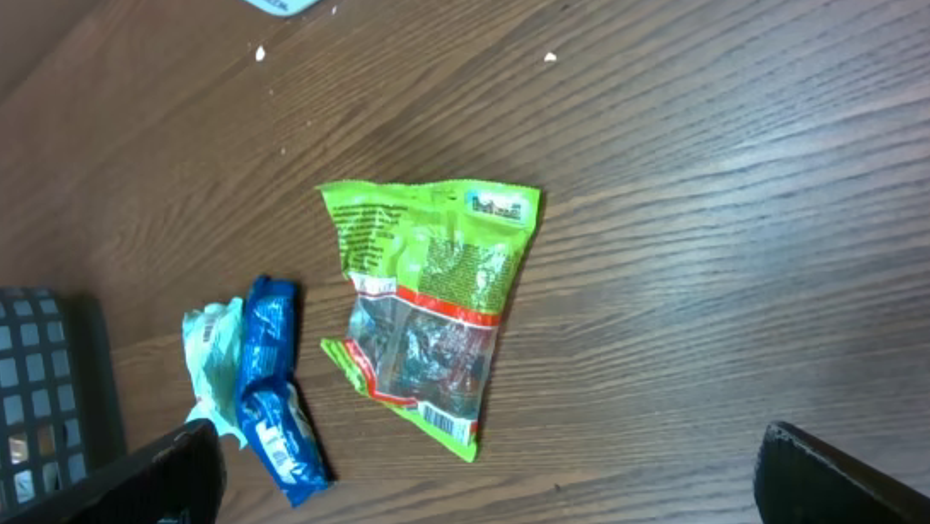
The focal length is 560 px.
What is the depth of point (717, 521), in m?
0.302
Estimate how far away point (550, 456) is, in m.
0.352
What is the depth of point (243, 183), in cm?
49.7
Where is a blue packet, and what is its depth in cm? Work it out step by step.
Pixel: (273, 422)
Edge pixels: (254, 281), (292, 505)
Span in pixels = √((292 - 254)² + (505 - 281)²) = 227 px
Real span ≈ 19.0 cm
Distance = focal length · real span / span in pixels = 560 · 19.0 / 227 = 46.9 cm
